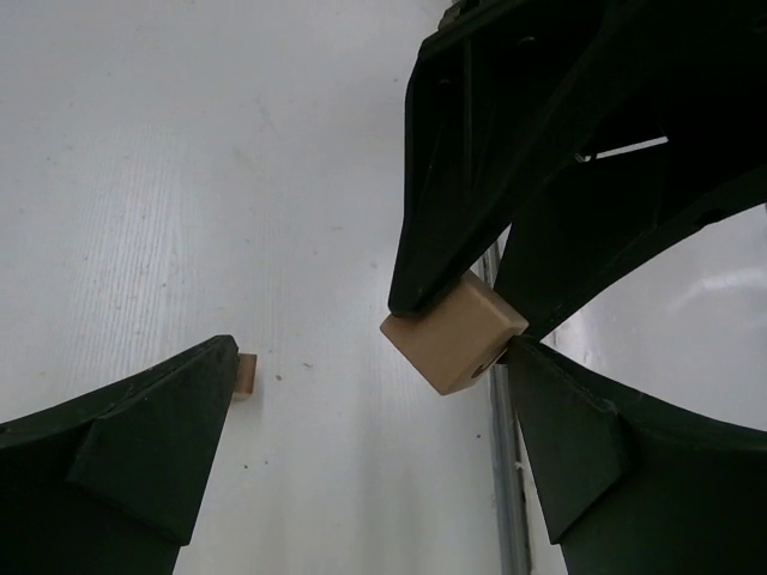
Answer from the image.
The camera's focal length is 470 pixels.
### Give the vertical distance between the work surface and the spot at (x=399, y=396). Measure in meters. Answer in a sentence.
It's 0.000 meters up.

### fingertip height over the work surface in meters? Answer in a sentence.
I'd estimate 0.282 meters.

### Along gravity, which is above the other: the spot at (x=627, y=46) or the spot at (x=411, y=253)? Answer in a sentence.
The spot at (x=627, y=46) is higher.

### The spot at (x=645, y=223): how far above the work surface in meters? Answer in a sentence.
Its height is 0.331 meters.

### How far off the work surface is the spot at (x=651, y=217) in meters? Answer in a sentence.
It's 0.333 meters up.

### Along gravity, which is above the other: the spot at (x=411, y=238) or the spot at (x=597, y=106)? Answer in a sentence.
It's the spot at (x=597, y=106).

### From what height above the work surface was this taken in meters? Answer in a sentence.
The camera is at 0.424 meters.

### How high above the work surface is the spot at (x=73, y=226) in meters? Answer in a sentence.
Its height is 0.000 meters.

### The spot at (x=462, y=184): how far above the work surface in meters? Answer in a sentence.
It's 0.323 meters up.

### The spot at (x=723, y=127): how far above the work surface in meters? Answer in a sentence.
Its height is 0.349 meters.

